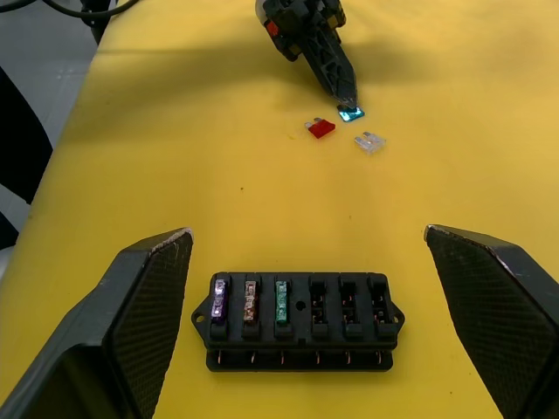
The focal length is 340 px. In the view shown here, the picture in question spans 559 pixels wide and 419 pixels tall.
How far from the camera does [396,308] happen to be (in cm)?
18.1

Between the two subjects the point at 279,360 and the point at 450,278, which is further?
the point at 279,360

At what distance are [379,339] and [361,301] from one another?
0.065 ft

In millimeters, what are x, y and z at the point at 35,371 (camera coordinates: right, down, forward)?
(-38, 26, 53)

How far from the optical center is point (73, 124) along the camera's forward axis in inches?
11.75

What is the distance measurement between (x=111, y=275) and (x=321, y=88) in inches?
10.65

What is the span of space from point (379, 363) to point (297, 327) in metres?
0.045

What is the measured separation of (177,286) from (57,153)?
0.258 meters

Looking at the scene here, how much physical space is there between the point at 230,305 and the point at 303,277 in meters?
0.042

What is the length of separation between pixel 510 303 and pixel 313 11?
0.274 metres

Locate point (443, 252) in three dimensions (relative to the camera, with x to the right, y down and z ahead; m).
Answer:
(0.047, 0.013, 0.096)

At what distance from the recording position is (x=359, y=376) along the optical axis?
0.179 m

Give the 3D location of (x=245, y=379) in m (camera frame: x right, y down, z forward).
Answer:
(-0.016, 0.090, 0.178)

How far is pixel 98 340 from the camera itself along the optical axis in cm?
5.6

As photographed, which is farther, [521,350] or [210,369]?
[210,369]

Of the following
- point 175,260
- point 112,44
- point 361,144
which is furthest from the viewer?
point 112,44

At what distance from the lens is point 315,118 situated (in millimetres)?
276

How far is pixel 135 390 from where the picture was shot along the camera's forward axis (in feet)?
0.211

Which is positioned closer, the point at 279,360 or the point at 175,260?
the point at 175,260

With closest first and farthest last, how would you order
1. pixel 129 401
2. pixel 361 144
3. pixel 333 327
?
pixel 129 401 → pixel 333 327 → pixel 361 144

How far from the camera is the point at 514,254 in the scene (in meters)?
0.073

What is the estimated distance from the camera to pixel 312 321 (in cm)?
16.9

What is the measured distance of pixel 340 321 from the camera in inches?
6.70
